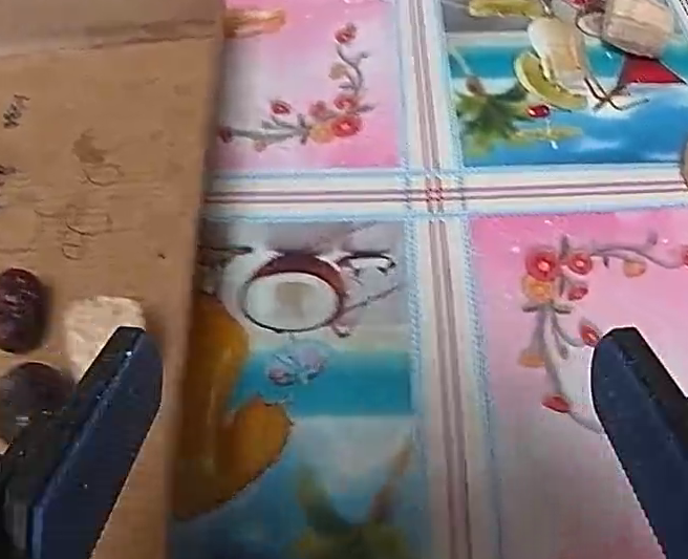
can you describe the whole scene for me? a piece of brown cardboard with a couple of dark, roundish items and a pale chunk on it lies on the left, over a colorful printed cloth. the cloth has pink panels with red flowers and blue beach-like panels, split up by striped bands. two dark gripper fingers reach in from the bottom corners.
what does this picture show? a gripper's view of a colorful printed table covering with some brown cardboard and a few small items on the left.
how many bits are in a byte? eight
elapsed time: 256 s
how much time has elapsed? 256 seconds
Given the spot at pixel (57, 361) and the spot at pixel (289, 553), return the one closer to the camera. The spot at pixel (289, 553)
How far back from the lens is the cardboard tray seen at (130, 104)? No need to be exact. Approx. 254 mm
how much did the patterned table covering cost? can't tell from the photo
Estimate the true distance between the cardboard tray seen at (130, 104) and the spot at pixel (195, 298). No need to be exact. Approx. 101 mm
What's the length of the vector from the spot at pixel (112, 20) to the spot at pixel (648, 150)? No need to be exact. Approx. 242 mm
